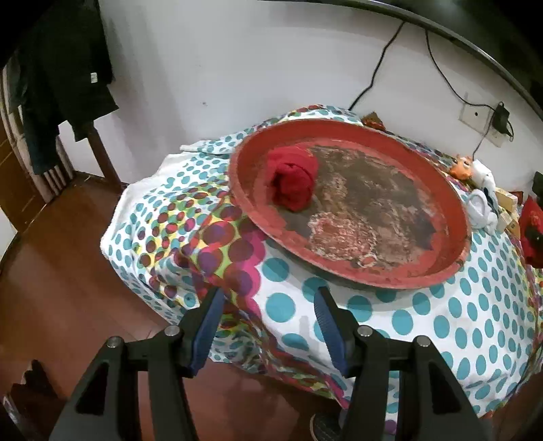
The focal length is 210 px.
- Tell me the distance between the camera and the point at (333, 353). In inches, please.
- About 3 in.
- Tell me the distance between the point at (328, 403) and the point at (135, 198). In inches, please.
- About 34 in.
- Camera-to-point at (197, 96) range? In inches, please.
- About 21 in.
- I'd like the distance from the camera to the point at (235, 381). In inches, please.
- About 23 in.
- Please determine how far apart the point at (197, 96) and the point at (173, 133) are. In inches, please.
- About 9 in.
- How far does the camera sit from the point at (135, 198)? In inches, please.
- About 17 in.
